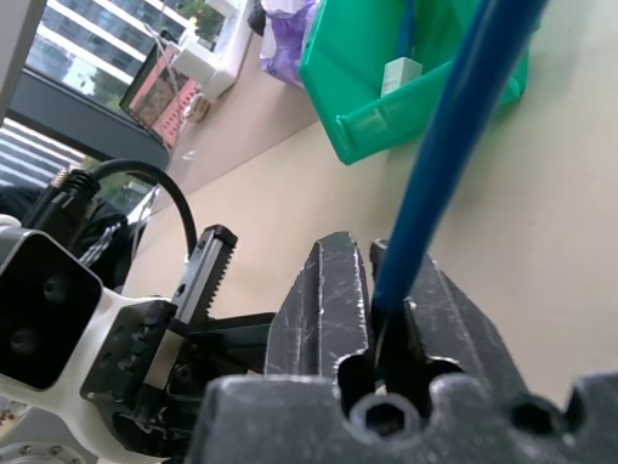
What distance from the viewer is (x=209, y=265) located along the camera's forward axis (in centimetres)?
19.4

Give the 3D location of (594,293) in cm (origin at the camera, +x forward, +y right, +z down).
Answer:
(17.2, 10.6, 2.3)

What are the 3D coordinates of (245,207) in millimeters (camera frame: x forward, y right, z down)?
(460, -59, -24)

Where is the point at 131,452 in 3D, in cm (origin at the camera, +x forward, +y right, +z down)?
(18.1, -6.7, 8.3)

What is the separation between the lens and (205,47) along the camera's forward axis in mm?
690

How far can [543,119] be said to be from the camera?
8.85 inches

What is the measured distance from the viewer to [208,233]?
7.90 inches

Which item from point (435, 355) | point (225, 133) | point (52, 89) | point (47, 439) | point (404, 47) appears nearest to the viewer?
point (435, 355)

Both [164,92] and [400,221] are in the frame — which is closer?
[400,221]

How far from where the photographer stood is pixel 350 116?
0.928 feet

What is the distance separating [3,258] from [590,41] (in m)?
0.257

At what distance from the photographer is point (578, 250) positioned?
18.4 cm

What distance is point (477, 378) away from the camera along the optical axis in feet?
0.205

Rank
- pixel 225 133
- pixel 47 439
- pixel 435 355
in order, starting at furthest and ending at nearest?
1. pixel 225 133
2. pixel 47 439
3. pixel 435 355

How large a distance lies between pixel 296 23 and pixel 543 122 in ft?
0.857

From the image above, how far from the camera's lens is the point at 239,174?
0.507 meters

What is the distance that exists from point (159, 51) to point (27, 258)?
0.843 metres

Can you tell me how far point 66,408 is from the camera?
0.554 feet

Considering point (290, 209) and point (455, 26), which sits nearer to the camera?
point (455, 26)

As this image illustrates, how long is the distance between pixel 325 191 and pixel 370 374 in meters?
0.292

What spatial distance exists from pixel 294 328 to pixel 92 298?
12.5cm

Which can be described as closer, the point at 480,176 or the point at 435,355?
the point at 435,355

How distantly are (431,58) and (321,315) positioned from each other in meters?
0.280
